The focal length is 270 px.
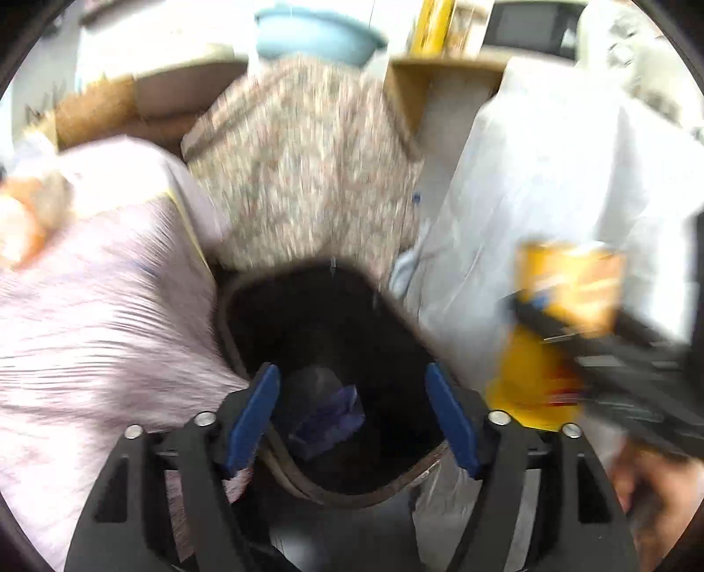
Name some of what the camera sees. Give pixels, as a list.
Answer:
- dark trash bin [334,494]
- crumpled purple wrapper [328,418]

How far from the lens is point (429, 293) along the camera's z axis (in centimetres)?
51.5

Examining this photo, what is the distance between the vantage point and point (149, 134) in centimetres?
36.1

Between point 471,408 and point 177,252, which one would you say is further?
point 177,252

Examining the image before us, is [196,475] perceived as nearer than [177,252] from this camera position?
Yes

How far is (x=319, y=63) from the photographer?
0.380 m

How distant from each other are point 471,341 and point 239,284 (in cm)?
35.2

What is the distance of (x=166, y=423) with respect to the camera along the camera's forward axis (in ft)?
0.267

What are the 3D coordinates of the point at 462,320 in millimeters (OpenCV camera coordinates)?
(177, 42, 407)

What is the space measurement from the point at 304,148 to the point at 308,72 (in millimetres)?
166

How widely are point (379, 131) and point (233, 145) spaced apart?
30.7cm

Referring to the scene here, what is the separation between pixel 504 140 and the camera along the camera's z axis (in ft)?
0.981

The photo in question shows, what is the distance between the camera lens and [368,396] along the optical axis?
44.6 centimetres

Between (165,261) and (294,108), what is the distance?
1.471 ft

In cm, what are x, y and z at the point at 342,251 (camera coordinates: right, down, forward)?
(-2.4, -11.2, 70.1)

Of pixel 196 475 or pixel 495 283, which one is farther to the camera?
pixel 495 283

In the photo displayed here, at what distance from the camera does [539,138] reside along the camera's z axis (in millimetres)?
247

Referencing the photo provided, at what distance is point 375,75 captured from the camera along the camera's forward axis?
2.437ft
